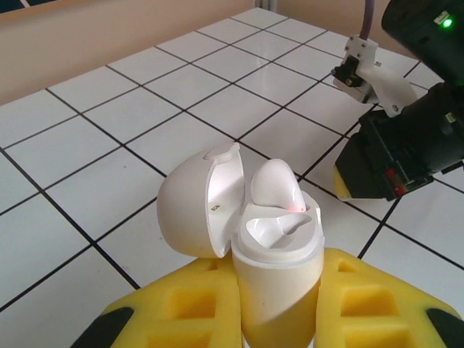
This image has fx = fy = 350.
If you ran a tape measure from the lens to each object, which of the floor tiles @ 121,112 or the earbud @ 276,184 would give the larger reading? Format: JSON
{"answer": "the floor tiles"}
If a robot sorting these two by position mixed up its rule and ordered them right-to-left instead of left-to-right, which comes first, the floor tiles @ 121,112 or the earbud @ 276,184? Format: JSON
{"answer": "the earbud"}
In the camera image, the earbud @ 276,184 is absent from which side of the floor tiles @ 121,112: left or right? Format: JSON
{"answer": "left"}
